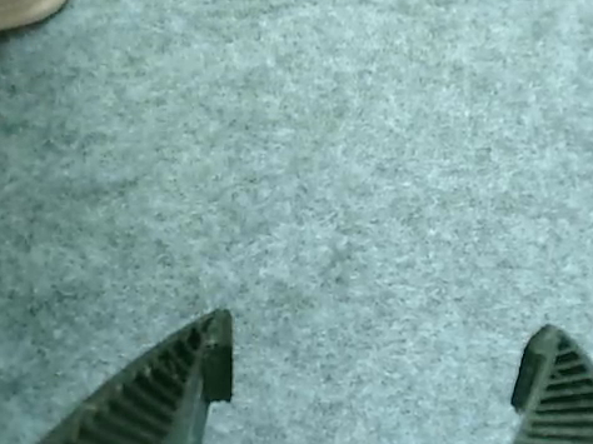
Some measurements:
Depth of the point at (492, 63) from the viewer? In mm, please. 223 mm
please estimate depth for the point at (474, 185)
In mm, please. 209 mm
Guess how far the point at (126, 115) is from the lens. In mm, please. 202 mm
What distance separates the point at (335, 83) from the camera? In mm, please. 214 mm
How far are the point at (249, 289) and the point at (492, 63) from each other? In mm, please. 130 mm
I'd like the distance from the camera to the point at (577, 328). In mm, please. 201 mm
What depth would a depth sensor at the camera report for the point at (249, 289)? In mm, please. 191 mm
Estimate the camera's range to the point at (359, 358). In mm, please. 188 mm
